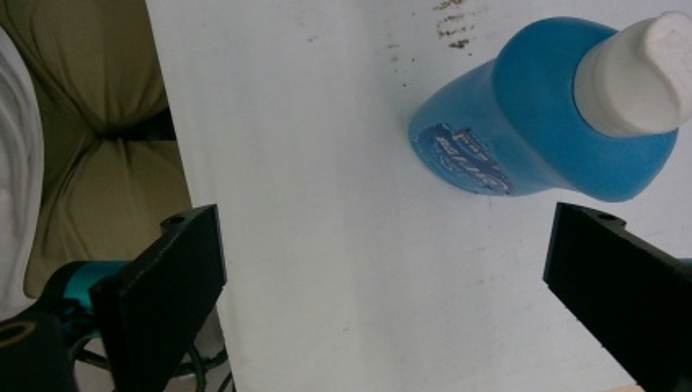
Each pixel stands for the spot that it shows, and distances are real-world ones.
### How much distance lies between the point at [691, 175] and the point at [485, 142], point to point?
roughly 24.8 centimetres

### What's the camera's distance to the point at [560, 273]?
roughly 9.4 centimetres

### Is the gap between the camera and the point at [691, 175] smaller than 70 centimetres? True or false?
true

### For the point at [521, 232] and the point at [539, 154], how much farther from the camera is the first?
roughly 15.3 centimetres

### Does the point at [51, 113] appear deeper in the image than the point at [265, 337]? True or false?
true

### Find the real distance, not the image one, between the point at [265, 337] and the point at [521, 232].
roughly 22.5 centimetres

